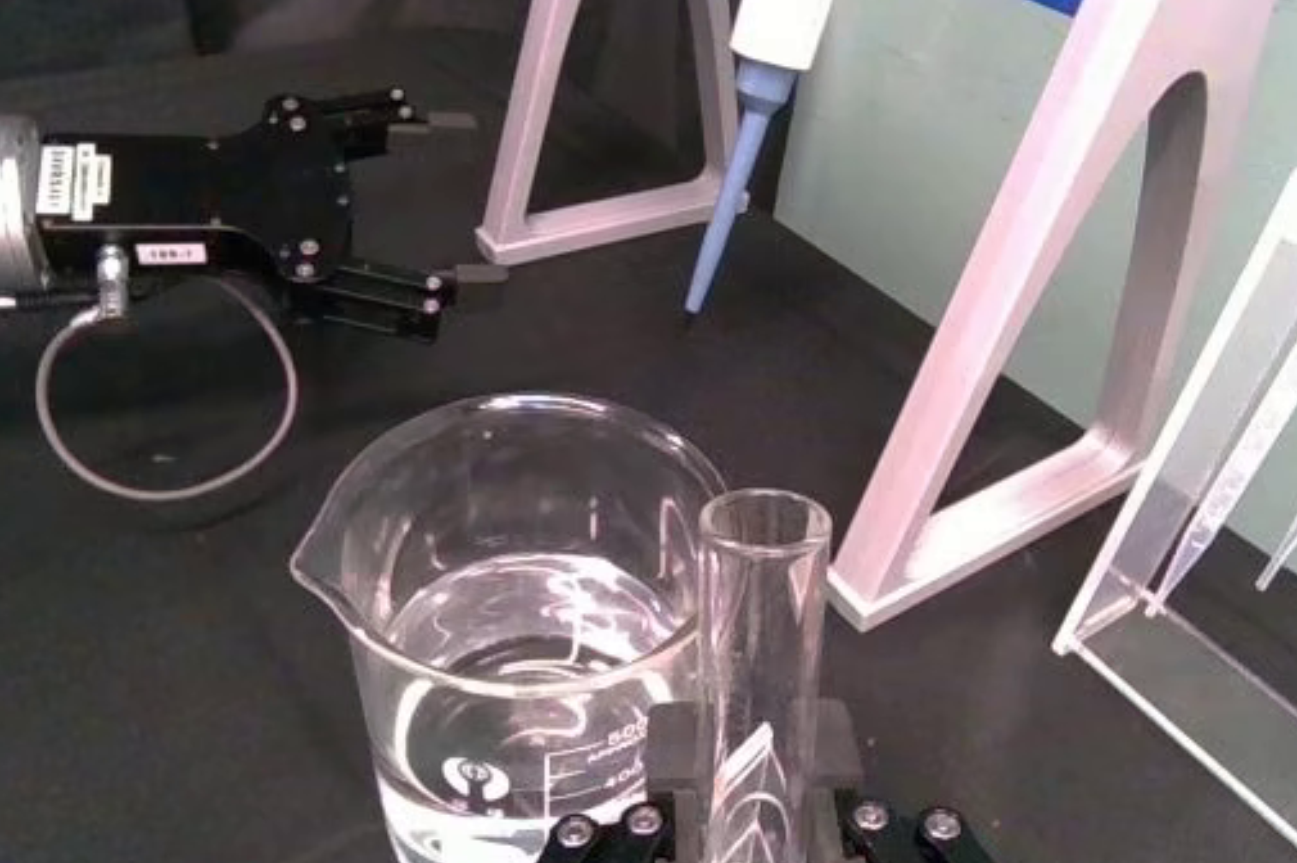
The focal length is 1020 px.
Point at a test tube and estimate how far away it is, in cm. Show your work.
Pixel: (743, 638)
Edge pixels: (702, 713), (812, 716)
Size in pixels = √((812 - 702)² + (716 - 713)²) = 110 px
Actual size ≈ 1.5 cm
Distance = focal length · actual size / size in pixels = 1020 · 1.5 / 110 = 13.9 cm
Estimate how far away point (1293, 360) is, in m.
0.281
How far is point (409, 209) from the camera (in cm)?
57.2
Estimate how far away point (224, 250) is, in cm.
34.2
